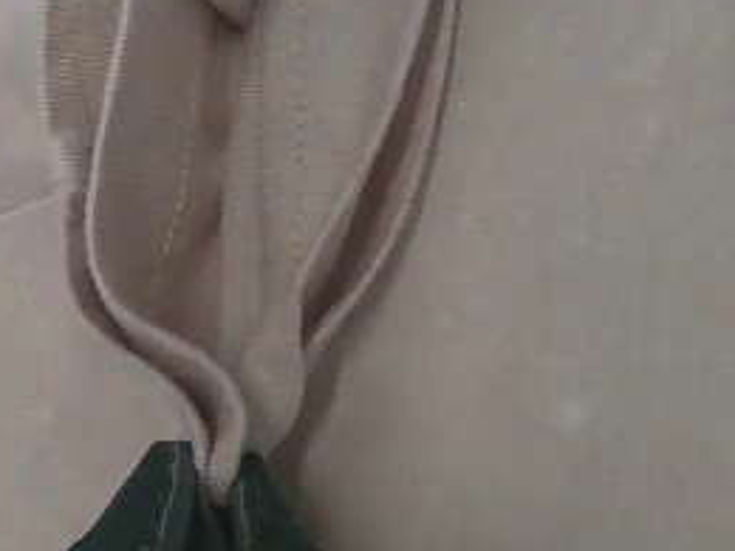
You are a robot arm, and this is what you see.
Relative to the camera, pixel 541,360 sits at a depth of 16 cm.
The 3D distance between pixel 24,122 and pixel 357,442 comes to 7 cm.
Pixel 40,445 lies at roughly 17 cm from the camera.
In the real scene, pixel 640,388 and pixel 207,343 are separated by 6 cm, point to point.
In camera coordinates, pixel 640,388 has a depth of 15 cm.
Between pixel 510,122 and pixel 541,360, the distance is 3 cm.
Looking through the camera, pixel 207,343 is about 16 cm away.
Measured from the camera, pixel 24,122 is 17 cm away.
